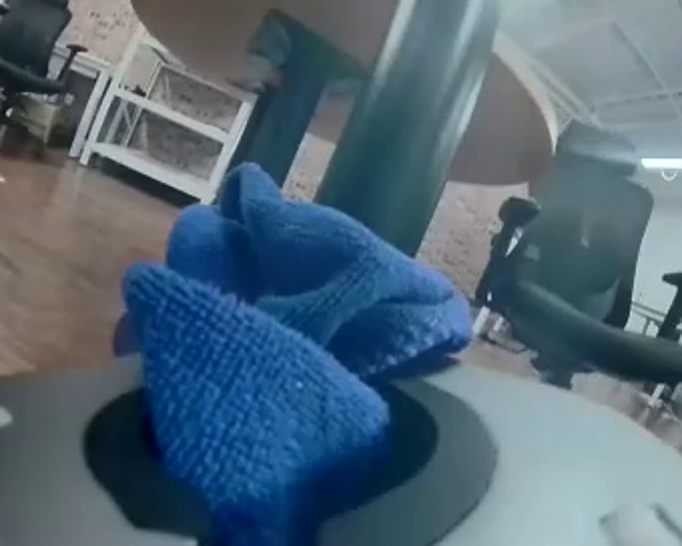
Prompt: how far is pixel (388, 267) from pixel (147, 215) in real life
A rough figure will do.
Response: 1.7m

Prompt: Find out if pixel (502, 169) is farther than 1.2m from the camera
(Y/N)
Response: N

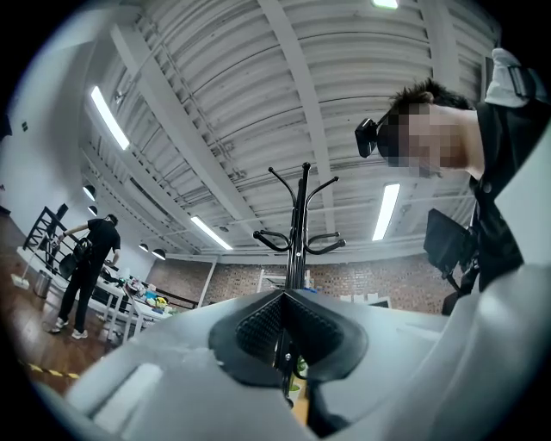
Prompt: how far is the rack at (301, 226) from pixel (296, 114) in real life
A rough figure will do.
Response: 1.6m

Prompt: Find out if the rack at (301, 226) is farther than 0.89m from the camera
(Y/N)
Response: N

